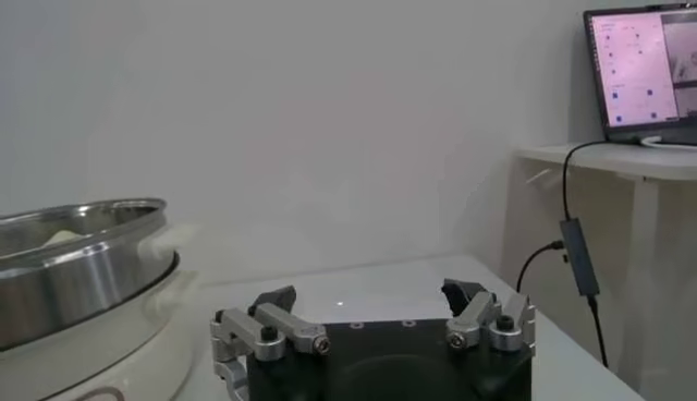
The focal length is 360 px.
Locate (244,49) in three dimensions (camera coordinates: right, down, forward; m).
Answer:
(-0.192, -0.274, 0.637)

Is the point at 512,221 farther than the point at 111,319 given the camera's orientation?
Yes

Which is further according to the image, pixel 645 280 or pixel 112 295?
pixel 645 280

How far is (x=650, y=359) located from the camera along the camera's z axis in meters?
0.642

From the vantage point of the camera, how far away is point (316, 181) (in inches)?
27.95

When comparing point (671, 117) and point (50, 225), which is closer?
point (50, 225)

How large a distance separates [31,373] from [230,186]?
42.8cm

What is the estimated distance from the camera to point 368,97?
0.681m

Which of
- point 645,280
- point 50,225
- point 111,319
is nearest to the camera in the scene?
point 111,319

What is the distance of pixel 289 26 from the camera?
63.5 centimetres

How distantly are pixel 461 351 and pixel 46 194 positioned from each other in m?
0.790

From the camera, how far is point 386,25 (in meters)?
0.654

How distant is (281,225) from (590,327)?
64.5 centimetres

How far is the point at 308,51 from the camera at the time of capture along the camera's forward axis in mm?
649

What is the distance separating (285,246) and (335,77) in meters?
0.343

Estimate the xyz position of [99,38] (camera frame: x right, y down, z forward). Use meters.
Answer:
(-0.425, -0.278, 0.601)

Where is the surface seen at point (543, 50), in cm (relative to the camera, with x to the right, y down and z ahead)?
(37.3, -30.0, 69.8)

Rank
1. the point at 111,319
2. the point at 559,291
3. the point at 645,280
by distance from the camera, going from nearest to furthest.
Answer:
the point at 111,319 → the point at 645,280 → the point at 559,291

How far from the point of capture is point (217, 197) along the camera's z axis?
69.5 cm

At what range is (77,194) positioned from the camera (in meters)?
0.661

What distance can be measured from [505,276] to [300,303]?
0.473m

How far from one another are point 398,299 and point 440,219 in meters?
0.226

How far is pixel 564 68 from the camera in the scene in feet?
2.331
